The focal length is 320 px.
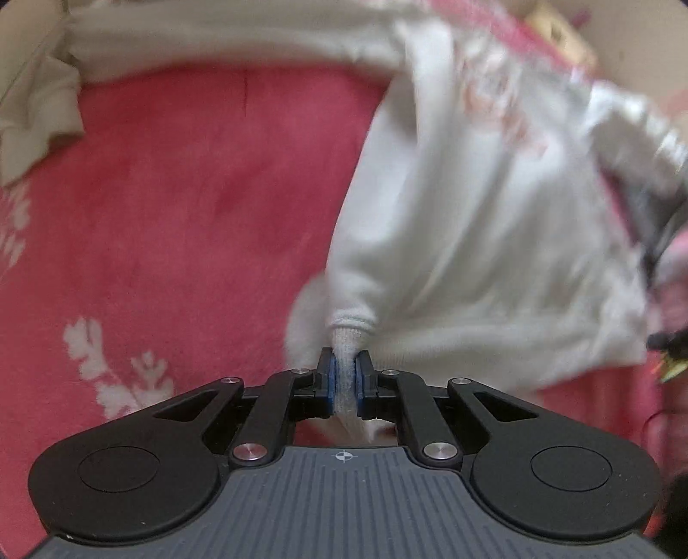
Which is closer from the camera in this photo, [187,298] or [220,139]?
[187,298]

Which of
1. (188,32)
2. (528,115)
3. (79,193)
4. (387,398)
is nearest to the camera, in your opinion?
(387,398)

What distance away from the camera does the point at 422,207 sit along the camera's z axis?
0.608 feet

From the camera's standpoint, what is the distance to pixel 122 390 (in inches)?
4.95

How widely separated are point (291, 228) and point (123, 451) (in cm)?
14.9

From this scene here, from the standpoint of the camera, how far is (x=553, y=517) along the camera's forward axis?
0.036 meters

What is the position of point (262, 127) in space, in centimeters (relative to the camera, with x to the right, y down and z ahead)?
(-5.7, -10.5, 19.7)

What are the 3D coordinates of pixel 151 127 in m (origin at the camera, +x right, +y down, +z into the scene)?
(-0.130, -0.104, 0.169)

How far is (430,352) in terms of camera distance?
0.544ft

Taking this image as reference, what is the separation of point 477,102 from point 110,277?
0.381 meters

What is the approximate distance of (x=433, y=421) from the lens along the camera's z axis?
71 mm

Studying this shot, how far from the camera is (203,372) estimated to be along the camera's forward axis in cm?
14.4

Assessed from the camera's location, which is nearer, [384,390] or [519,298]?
[384,390]

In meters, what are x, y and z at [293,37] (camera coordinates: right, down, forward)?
(-0.046, -0.213, 0.219)

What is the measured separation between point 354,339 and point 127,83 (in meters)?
0.249

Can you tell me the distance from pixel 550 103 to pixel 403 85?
1.220ft

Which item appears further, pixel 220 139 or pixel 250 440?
pixel 220 139

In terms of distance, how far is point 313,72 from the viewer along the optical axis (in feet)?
0.756

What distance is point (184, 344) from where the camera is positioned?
14.5cm

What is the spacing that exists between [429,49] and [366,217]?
0.280 m

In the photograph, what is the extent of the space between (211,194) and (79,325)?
107 millimetres

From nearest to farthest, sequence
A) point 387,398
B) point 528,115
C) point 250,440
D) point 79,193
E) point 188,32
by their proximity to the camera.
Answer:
point 250,440, point 387,398, point 79,193, point 188,32, point 528,115

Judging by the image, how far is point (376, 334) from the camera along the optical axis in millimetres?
151
